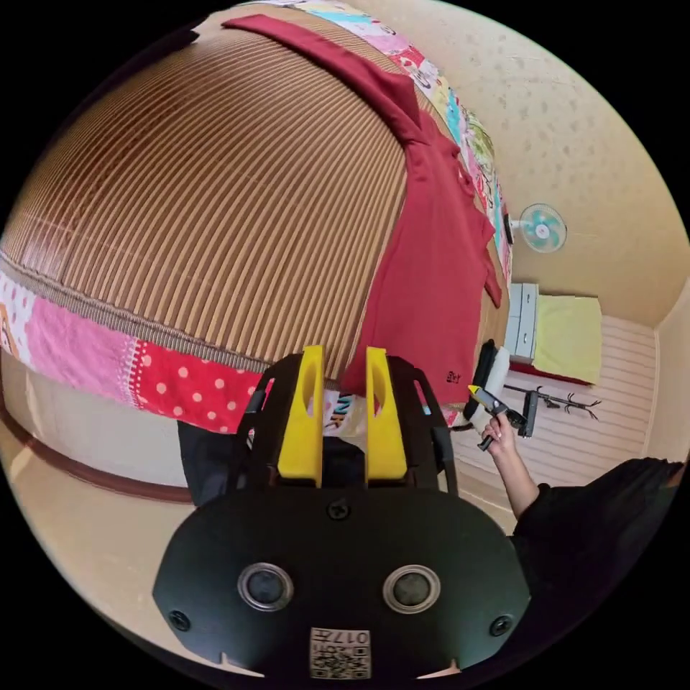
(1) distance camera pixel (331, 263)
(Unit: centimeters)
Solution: Around 23.4 centimeters.
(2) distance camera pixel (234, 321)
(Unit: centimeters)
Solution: Around 17.5 centimeters.
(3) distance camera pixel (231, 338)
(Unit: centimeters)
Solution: Around 17.5 centimeters.
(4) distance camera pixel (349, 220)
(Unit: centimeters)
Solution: Around 23.7 centimeters.
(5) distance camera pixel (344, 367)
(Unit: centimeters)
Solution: Around 26.8 centimeters.
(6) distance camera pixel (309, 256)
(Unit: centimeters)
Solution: Around 21.2 centimeters.
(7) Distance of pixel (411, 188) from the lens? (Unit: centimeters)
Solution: Around 28.8 centimeters.
